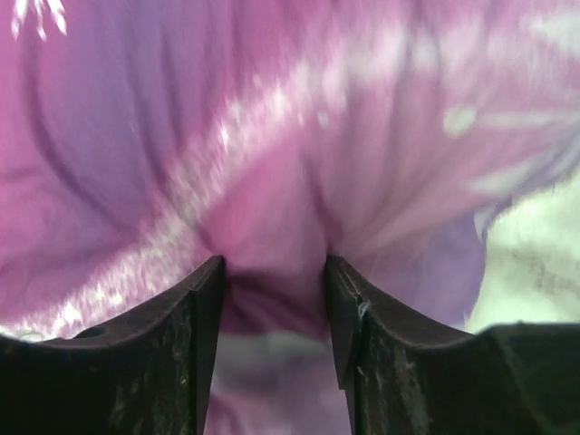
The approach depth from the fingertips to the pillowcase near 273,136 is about 4.0 cm.
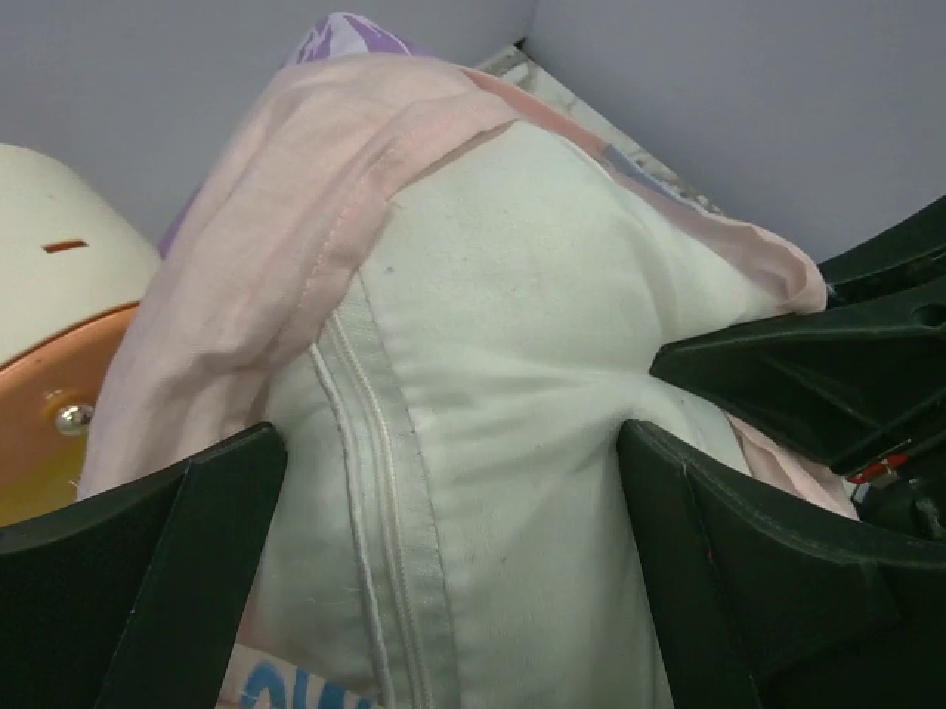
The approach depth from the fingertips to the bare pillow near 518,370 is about 0.8 cm.
